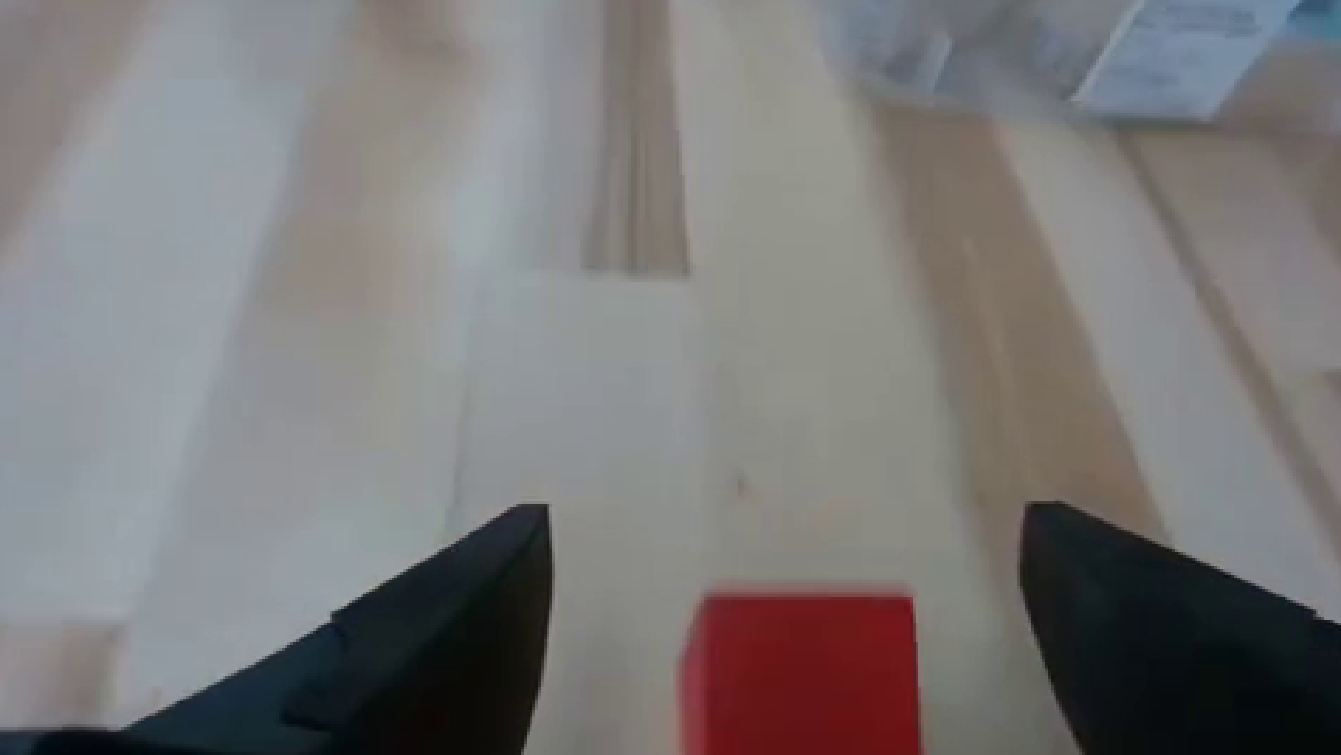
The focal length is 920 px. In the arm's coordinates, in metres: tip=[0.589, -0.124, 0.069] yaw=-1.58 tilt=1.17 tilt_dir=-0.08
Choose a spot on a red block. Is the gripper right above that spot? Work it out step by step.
Red block: at (804, 733)
Spot straight below the gripper: (749, 651)
Gap right in the image ≈ 0.007 m
Gap up in the image ≈ -0.011 m
Image right, in the arm's axes = (cos(yaw), sin(yaw)) = (cos(-1.58), sin(-1.58)) = (-0.009, -1.000)
Image up, in the arm's axes = (-sin(yaw), cos(yaw)) = (1.000, -0.009)
Move = gap right × image right + gap up × image up = 0.007 × (-0.009, -1.000) + (-0.011) × (1.000, -0.009) = (-0.011, -0.007) m
Goal = tip + move = (0.589, -0.124) + (-0.011, -0.007) = (0.578, -0.131) m
Distance to move = √((-0.011)² + (-0.007)²) = 0.013 m
Lined up (within 0.02 m)? 0.013 < 0.02, so yes
